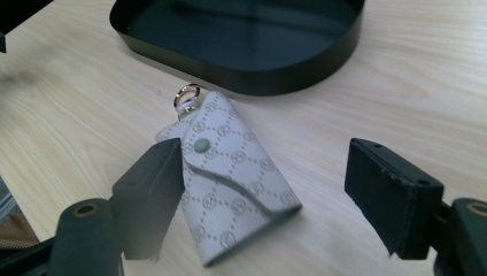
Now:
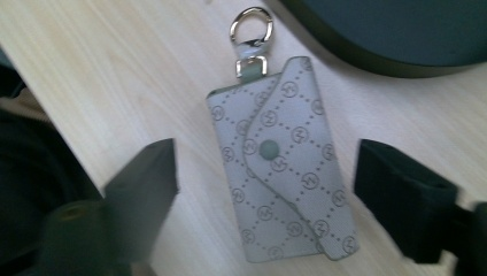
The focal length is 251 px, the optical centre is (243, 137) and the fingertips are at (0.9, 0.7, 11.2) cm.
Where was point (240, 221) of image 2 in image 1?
[189, 221]
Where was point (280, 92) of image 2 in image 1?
[204, 109]
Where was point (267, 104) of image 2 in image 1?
[196, 118]
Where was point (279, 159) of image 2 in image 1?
[210, 149]
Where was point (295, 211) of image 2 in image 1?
[234, 187]
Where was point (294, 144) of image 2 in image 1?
[220, 136]
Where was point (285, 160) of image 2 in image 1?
[215, 148]
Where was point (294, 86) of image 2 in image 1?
[214, 104]
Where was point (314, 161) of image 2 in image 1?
[238, 143]
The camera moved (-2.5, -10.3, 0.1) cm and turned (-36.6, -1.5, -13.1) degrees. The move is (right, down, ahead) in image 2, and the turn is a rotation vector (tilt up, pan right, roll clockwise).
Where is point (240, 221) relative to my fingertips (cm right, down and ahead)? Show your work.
Match in image 1: (189, 221)
Lens distortion: small
Without the rotation = (189, 221) rotated by (36.6, 1.5, 13.1) degrees = (197, 42)
Shift in y = 42 - 221 = -179 px
Pixels from centre = 42 - 137 = -95 px
Depth = (focal length × move down - pixels from centre × move ahead) / shift = (251 × (-10.3) - (-95) × 0.1) / (-179) = (-2585.3 - (-9.5)) / (-179) = -2575.8 / (-179) = 14.4 cm
Right of the camera = (x - centre x) × depth / focal length = (240 - 243) × 14.4 / 251 = -0.2 cm
Down from the camera = (y - centre y) × depth / focal length = (221 - 137) × 14.4 / 251 = 4.8 cm
Offset = (right, down, depth) - fingertips = (-0.2, 4.8, 14.4) - (0.9, 0.7, 11.2) = (-1.1, 4.1, 3.2) cm
Is that point where the fingertips would close? no
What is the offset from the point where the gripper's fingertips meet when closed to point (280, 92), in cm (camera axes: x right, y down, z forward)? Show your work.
Match in image 1: (204, 109)
Lens distortion: small
Without the rotation = (204, 109) rotated by (36.6, 1.5, 13.1) degrees = (231, -107)
Shift in y = -107 - 92 = -199 px
Pixels from centre = -107 - 137 = -244 px
Depth = (focal length × move down - pixels from centre × move ahead) / shift = (251 × (-10.3) - (-244) × 0.1) / (-199) = (-2585.3 - (-24.4)) / (-199) = -2560.9 / (-199) = 12.9 cm
Right of the camera = (x - centre x) × depth / focal length = (280 - 243) × 12.9 / 251 = 1.9 cm
Down from the camera = (y - centre y) × depth / focal length = (92 - 137) × 12.9 / 251 = -2.3 cm
Offset = (right, down, depth) - fingertips = (1.9, -2.3, 12.9) - (0.9, 0.7, 11.2) = (1.0, -3.0, 1.7) cm
Is that point where the fingertips would close? no
